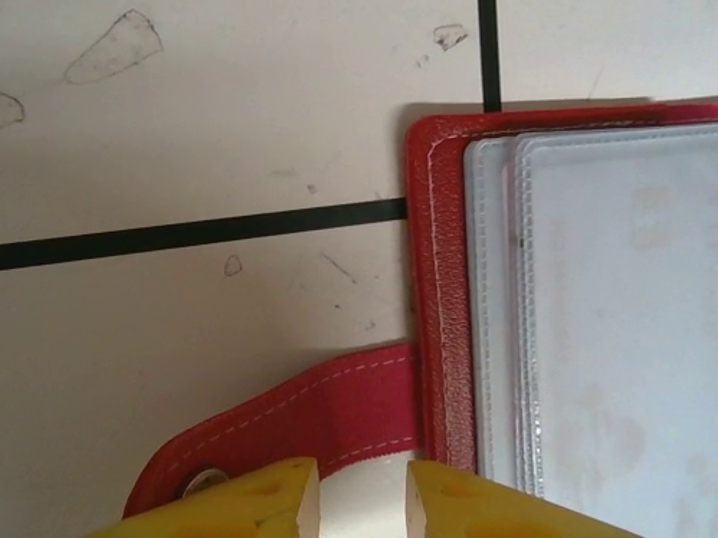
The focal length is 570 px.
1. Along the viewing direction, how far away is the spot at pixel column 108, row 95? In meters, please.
Maybe 0.088 meters.
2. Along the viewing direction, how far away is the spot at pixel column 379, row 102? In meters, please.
Maybe 0.101 meters.
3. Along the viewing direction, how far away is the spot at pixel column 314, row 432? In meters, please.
Maybe 0.104 meters.
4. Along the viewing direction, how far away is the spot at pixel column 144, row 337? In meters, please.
Maybe 0.094 meters.
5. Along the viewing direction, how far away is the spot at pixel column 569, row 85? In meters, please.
Maybe 0.113 meters.
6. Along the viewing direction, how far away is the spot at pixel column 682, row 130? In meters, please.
Maybe 0.111 meters.
